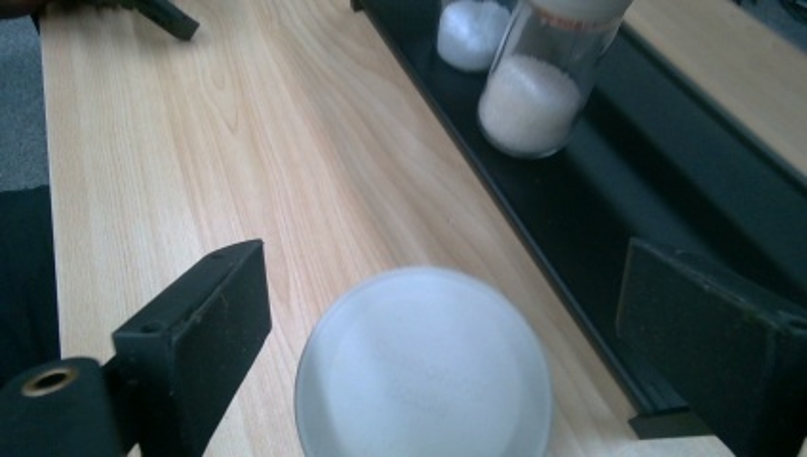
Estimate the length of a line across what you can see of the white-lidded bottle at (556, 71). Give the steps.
Actual size ≈ 5.5 cm
Opposite edges: (501, 46), (591, 87)
Size in the image = √((591 − 501)² + (87 − 46)²) = 99 px
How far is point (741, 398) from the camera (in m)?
0.065
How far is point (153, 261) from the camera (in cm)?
24.1
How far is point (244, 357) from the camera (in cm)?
8.3
